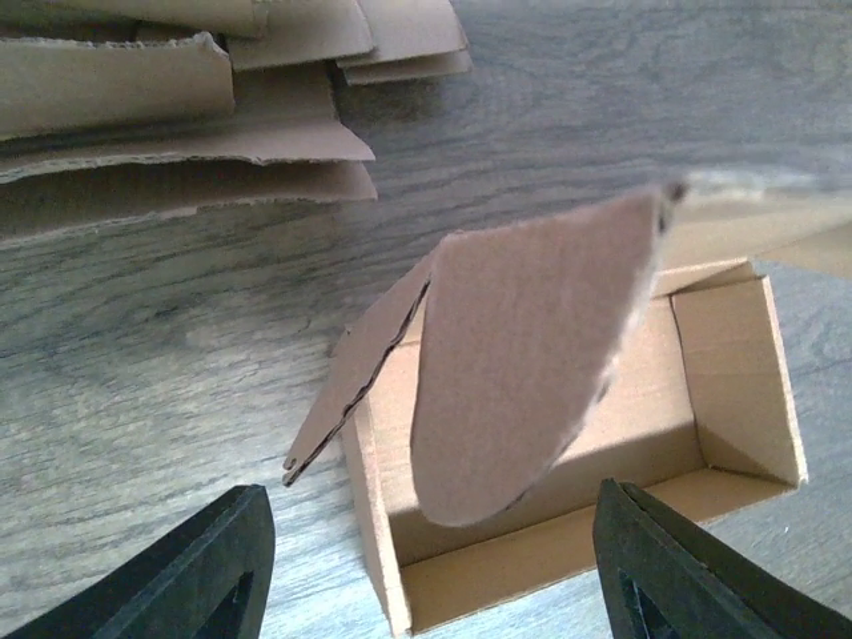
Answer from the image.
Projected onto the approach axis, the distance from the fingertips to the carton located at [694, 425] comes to 0.146 m.
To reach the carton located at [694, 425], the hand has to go right.
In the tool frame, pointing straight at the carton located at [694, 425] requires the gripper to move down.
